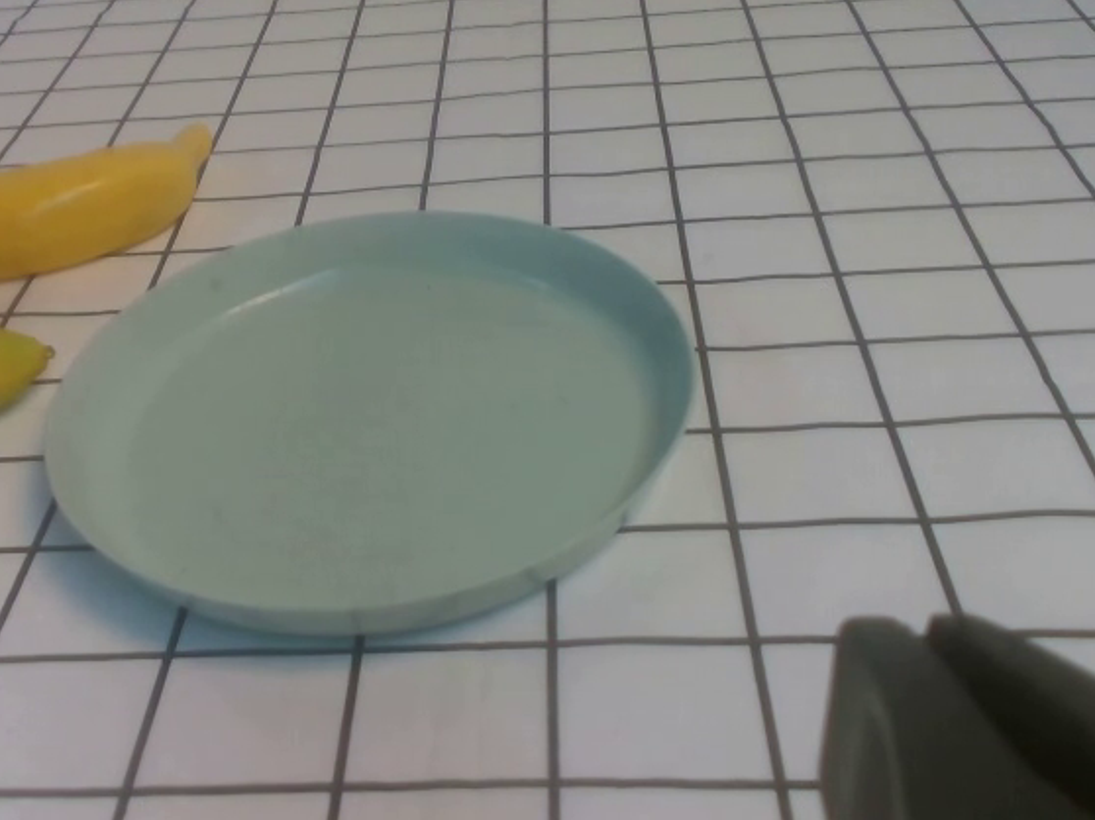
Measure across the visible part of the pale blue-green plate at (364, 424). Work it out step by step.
True size ≈ 18.8 cm
Edge pixels: (51, 478), (692, 372)
Size in pixels = √((692 − 51)² + (478 − 372)²) = 650 px
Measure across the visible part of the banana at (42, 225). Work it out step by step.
True size ≈ 3.9 cm
Edge pixels: (31, 164), (50, 269)
Size in pixels = √((50 − 31)² + (269 − 164)²) = 107 px
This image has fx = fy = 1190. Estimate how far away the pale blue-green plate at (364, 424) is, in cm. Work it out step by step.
Depth = focal length × true size ÷ size in pixels = 1190 × 18.8 ÷ 650 = 34.4 cm
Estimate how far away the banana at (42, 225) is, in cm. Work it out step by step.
Depth = focal length × true size ÷ size in pixels = 1190 × 3.9 ÷ 107 = 43.4 cm
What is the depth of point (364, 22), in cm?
64.0
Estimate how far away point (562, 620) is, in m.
0.303
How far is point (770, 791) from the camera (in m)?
0.261
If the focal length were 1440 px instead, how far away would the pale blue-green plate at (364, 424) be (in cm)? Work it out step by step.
Depth = focal length × true size ÷ size in pixels = 1440 × 18.8 ÷ 650 = 41.6 cm
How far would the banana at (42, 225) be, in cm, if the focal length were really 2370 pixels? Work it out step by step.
Depth = focal length × true size ÷ size in pixels = 2370 × 3.9 ÷ 107 = 86.4 cm
